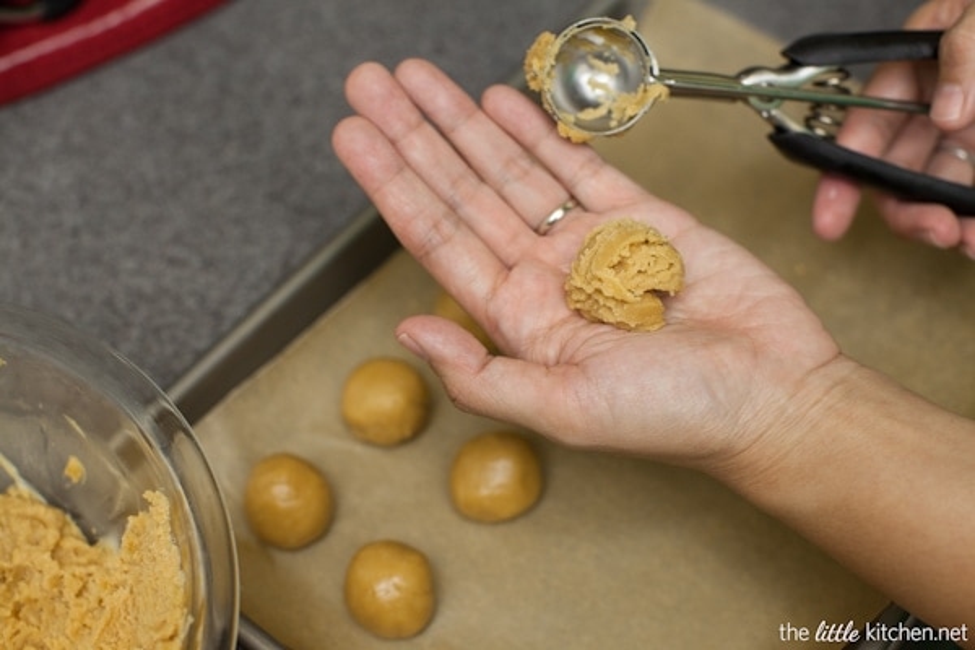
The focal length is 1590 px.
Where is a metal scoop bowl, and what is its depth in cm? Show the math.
Location: (600, 77)
Edge pixels: (585, 134), (615, 20)
Span in pixels = sqrt((615 - 585)**2 + (134 - 20)**2) = 118 px
True span ~ 3.8 cm
Distance from the camera = focal length * true span / span in pixels = 1590 * 3.8 / 118 = 51.2 cm
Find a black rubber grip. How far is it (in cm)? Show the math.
Location: (863, 47)
Edge pixels: (782, 52), (940, 43)
Span in pixels = sqrt((940 - 782)**2 + (52 - 43)**2) = 158 px
True span ~ 5.1 cm
Distance from the camera = focal length * true span / span in pixels = 1590 * 5.1 / 158 = 51.3 cm
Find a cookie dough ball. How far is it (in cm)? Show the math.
Location: (624, 275)
Edge pixels: (567, 303), (676, 251)
Span in pixels = sqrt((676 - 567)**2 + (303 - 251)**2) = 121 px
True span ~ 3.6 cm
Distance from the camera = focal length * true span / span in pixels = 1590 * 3.6 / 121 = 47.3 cm
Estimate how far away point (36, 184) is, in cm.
67.9
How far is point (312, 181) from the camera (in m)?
0.685
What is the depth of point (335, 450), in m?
0.539
